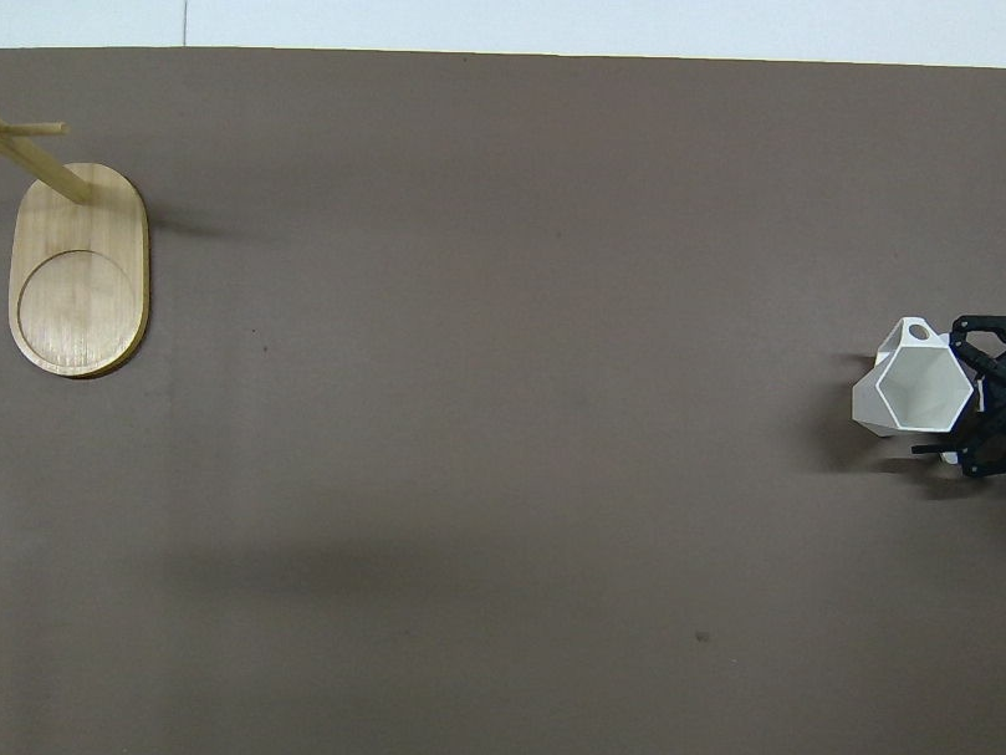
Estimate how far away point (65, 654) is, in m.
0.83
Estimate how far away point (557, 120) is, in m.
0.88
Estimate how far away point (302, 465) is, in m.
0.85
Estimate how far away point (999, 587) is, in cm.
84.3
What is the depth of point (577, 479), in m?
0.85
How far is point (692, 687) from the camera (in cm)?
83.6
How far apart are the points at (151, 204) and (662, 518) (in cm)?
61.2
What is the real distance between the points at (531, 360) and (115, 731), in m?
0.54
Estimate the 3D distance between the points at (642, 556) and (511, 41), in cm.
55.2
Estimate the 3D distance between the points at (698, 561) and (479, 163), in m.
0.47
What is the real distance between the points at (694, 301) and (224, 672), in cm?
59.7
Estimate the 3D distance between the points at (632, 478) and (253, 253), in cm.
45.2
